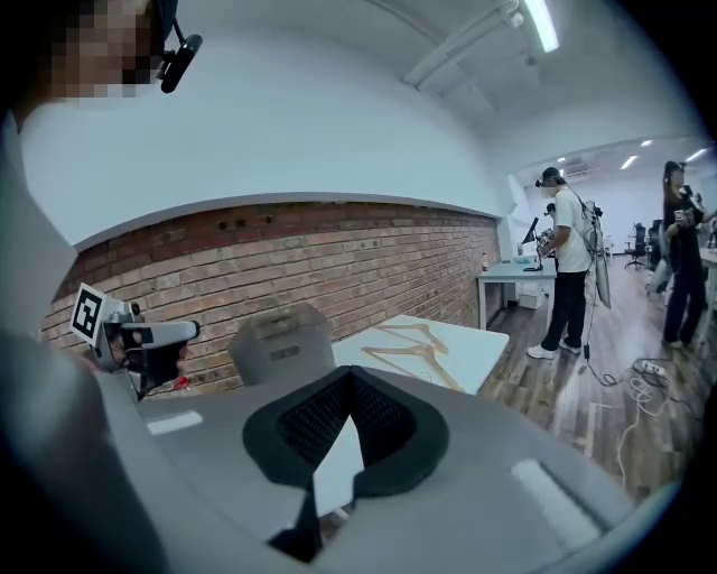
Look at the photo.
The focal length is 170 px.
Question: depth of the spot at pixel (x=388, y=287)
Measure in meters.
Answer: The camera is 0.98 m from the spot at pixel (x=388, y=287).

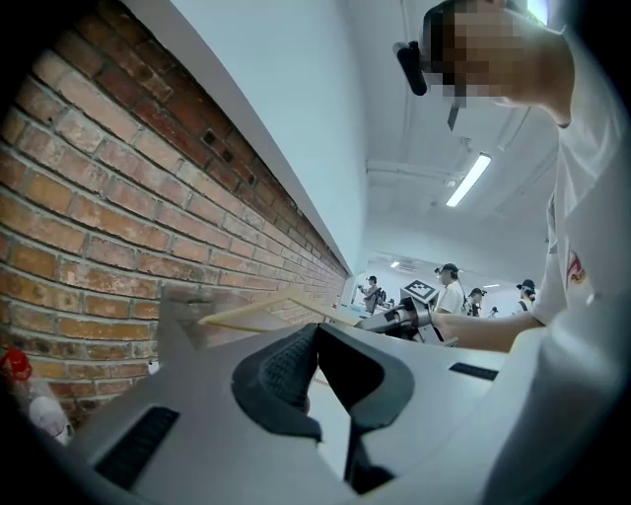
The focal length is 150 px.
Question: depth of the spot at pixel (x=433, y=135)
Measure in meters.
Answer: The camera is 1.32 m from the spot at pixel (x=433, y=135).

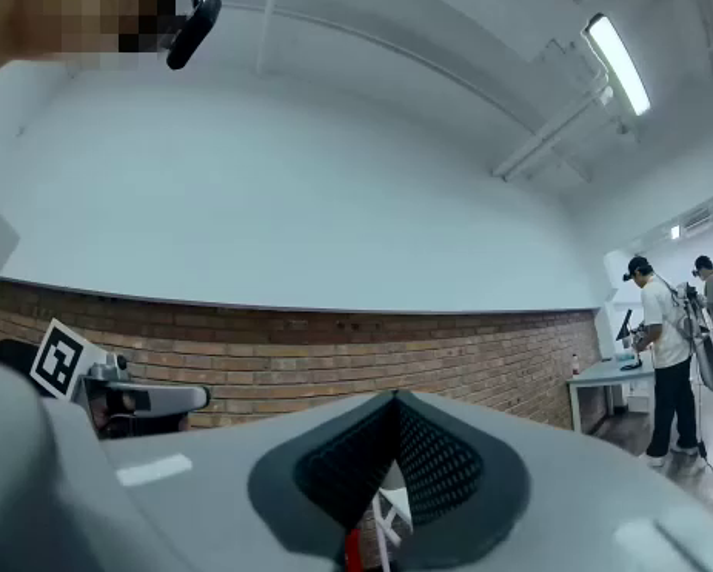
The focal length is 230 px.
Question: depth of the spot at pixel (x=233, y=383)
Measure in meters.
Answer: The camera is 0.92 m from the spot at pixel (x=233, y=383).

